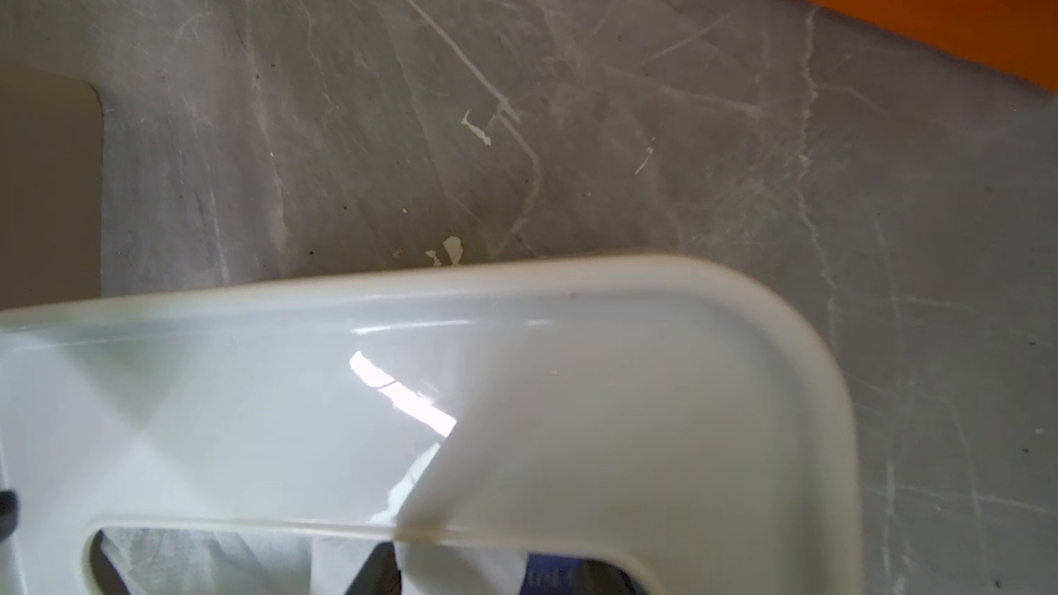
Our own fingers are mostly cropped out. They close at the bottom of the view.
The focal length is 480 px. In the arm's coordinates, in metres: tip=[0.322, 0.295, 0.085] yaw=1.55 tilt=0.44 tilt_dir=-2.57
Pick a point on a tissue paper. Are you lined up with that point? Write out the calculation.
Tissue paper: pixel (453, 593)
Where the gripper would land: (488, 547)
Offset right in the picture ≈ -0.008 m
Offset up in the picture ≈ -0.013 m
Picture right, in the arm's axes = (cos(yaw), sin(yaw)) = (cos(1.55), sin(1.55)) = (0.021, 1.000)
Picture up, in the arm's axes = (-sin(yaw), cos(yaw)) = (-1.000, 0.021)
Move = offset right × picture right + offset up × picture up = -0.008 × (0.021, 1.000) + (-0.013) × (-1.000, 0.021) = (0.013, -0.008) m
Target = tip + move = (0.322, 0.295) + (0.013, -0.008) = (0.335, 0.287) m
Distance to move = √(0.013² + (-0.008)²) = 0.015 m
Lined up (within 0.02 m)? 0.015 < 0.02, so yes
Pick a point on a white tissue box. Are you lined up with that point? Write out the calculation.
White tissue box: pixel (299, 401)
Where the gripper would land: (488, 547)
Offset right in the picture ≈ -0.042 m
Offset up in the picture ≈ 0.028 m
Picture right, in the arm's axes = (cos(yaw), sin(yaw)) = (cos(1.55), sin(1.55)) = (0.021, 1.000)
Picture up, in the arm's axes = (-sin(yaw), cos(yaw)) = (-1.000, 0.021)
Move = offset right × picture right + offset up × picture up = -0.042 × (0.021, 1.000) + 0.028 × (-1.000, 0.021) = (-0.029, -0.041) m
Target = tip + move = (0.322, 0.295) + (-0.029, -0.041) = (0.293, 0.254) m
Distance to move = √((-0.029)² + (-0.041)²) = 0.050 m
Lined up (within 0.02 m)? 0.050 ≥ 0.02, so no
